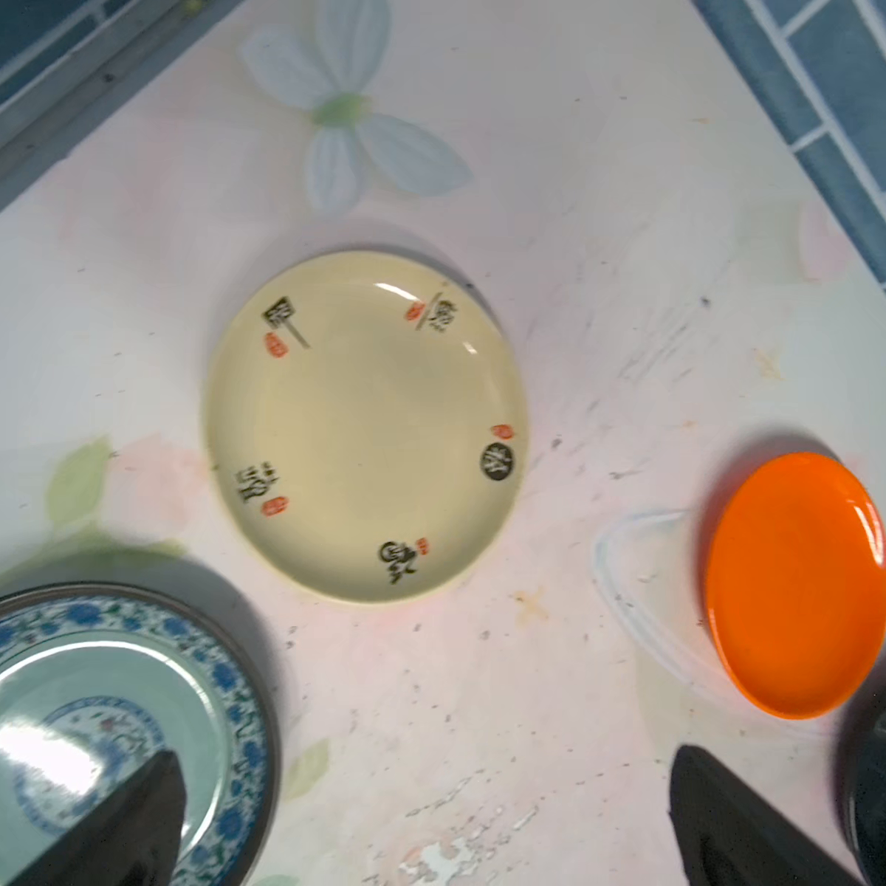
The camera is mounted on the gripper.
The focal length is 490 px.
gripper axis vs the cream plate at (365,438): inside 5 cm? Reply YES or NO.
YES
